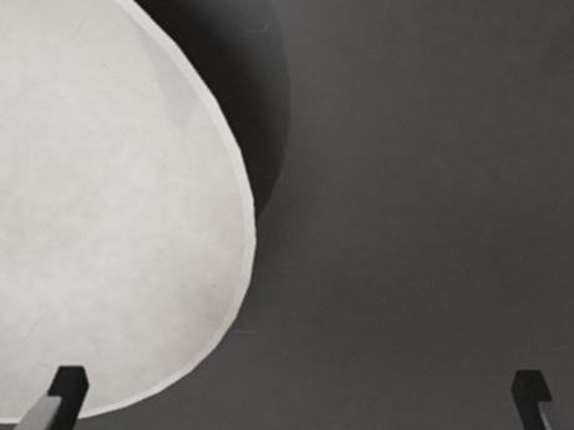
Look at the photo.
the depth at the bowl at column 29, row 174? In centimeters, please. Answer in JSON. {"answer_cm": 21.0}
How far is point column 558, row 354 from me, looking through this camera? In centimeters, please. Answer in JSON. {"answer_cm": 26.5}
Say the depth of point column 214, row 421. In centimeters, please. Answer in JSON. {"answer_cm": 29.0}
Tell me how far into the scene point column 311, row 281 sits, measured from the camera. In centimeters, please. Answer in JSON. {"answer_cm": 24.1}
